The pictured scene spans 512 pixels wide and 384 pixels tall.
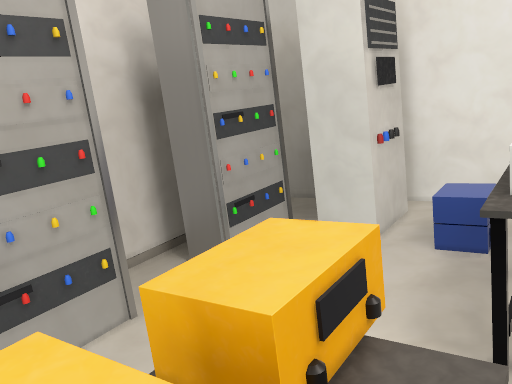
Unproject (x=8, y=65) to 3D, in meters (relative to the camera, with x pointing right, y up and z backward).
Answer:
(-1.240, 0.634, -2.214)

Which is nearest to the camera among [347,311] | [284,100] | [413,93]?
[347,311]

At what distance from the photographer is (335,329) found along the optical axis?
2.882ft

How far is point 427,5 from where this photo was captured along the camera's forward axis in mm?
4198

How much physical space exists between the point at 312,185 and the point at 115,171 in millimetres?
2537

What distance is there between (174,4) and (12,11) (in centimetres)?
124.3

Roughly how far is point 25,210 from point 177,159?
1.432 meters

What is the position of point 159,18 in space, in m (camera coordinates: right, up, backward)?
(-0.723, 1.299, -3.309)

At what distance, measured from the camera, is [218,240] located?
3516 mm

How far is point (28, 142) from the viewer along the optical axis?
7.550 ft

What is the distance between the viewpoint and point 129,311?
282.4 centimetres

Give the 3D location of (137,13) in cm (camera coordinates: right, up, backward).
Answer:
(-102.7, 154.7, -383.1)

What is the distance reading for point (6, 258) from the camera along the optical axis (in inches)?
87.28

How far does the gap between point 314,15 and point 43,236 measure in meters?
2.619

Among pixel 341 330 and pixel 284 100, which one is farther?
pixel 284 100

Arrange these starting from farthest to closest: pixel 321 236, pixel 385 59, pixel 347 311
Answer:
pixel 385 59 > pixel 321 236 > pixel 347 311

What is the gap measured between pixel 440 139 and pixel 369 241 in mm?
3810

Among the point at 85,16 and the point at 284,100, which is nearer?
the point at 85,16

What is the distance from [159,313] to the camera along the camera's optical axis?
0.859 meters

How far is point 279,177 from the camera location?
4.110m

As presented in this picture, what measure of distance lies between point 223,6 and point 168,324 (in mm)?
3079

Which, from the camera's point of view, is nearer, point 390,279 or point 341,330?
point 341,330

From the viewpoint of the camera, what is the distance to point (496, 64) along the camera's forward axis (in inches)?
157.16
